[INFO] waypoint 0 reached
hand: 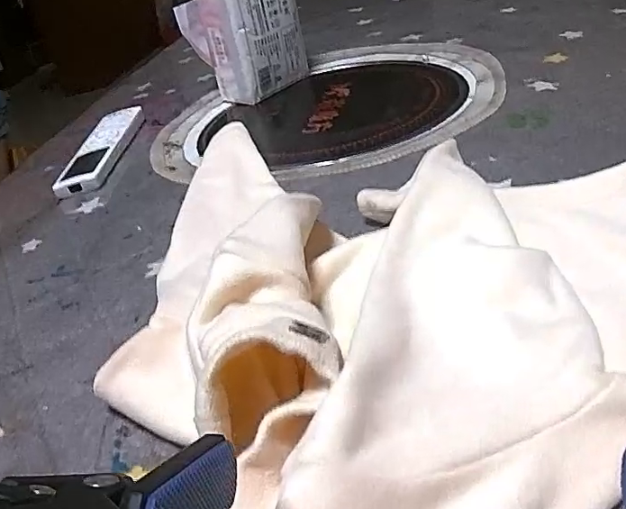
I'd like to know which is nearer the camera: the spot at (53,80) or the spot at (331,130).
the spot at (331,130)
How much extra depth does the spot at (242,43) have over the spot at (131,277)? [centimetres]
20.0 cm
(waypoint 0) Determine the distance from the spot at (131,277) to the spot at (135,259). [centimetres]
1.9 cm
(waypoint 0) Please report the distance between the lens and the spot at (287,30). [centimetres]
63.1 cm
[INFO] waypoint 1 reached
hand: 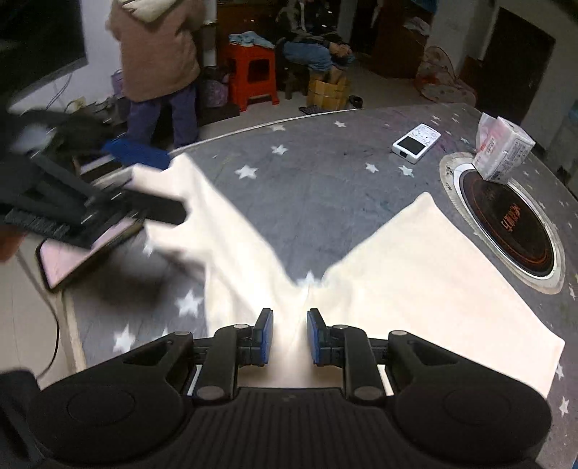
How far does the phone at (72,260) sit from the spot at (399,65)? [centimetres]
409.4 cm
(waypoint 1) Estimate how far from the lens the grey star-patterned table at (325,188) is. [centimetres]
30.0 cm
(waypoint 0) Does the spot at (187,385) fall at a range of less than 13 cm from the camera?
no
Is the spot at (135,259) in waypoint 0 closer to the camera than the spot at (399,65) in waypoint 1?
yes
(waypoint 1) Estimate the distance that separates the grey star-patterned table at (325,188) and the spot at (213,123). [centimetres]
161.9 cm
